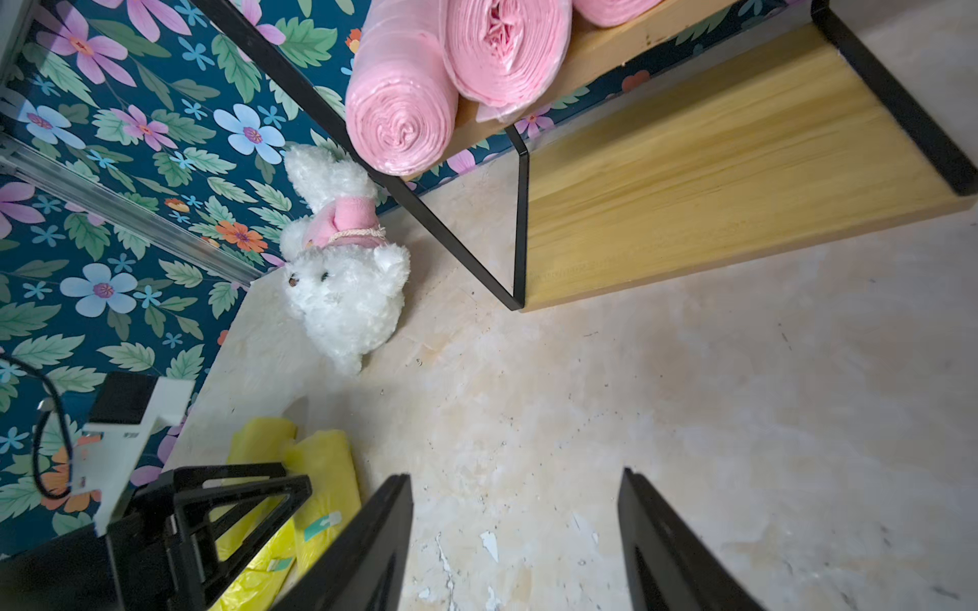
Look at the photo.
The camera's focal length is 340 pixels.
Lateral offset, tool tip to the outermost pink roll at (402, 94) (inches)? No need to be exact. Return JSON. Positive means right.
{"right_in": -2}
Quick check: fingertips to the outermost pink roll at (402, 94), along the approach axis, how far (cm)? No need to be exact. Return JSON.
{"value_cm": 9}
